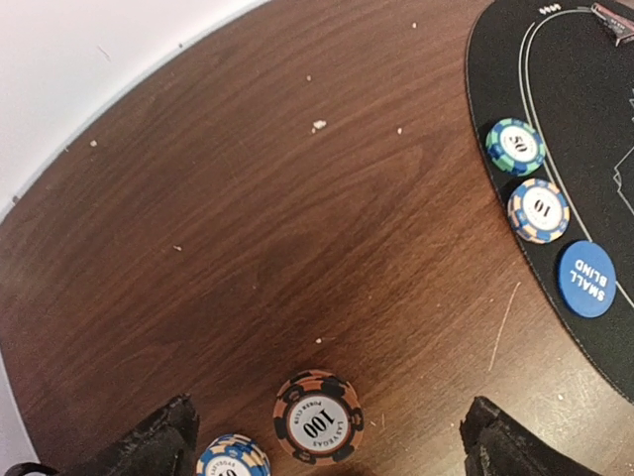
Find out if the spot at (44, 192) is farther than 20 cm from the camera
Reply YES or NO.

YES.

